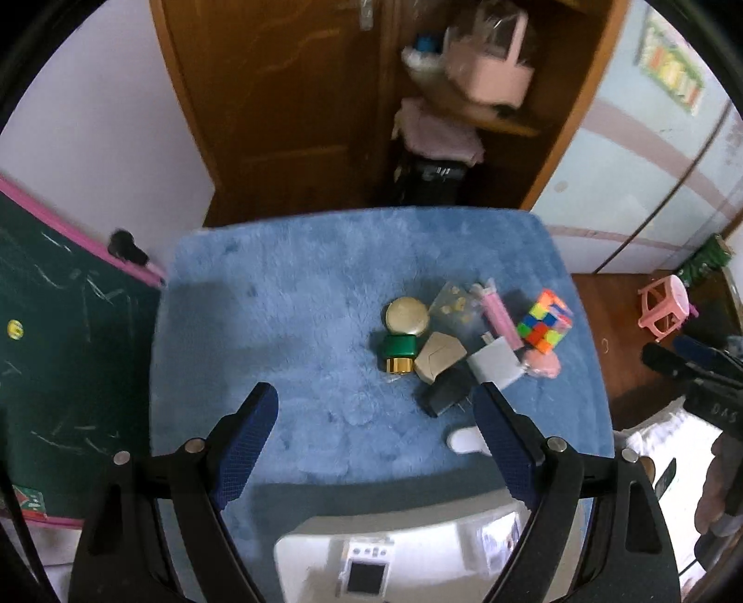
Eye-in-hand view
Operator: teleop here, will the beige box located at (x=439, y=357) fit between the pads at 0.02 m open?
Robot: no
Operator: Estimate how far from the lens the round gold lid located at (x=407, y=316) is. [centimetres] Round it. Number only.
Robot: 35
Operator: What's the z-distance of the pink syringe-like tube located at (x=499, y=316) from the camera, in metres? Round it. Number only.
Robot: 0.35
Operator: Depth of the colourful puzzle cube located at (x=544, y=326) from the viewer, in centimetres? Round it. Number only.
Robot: 31
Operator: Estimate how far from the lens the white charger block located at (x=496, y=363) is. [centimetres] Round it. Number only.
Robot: 31
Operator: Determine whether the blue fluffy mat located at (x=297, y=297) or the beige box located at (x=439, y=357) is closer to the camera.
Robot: beige box
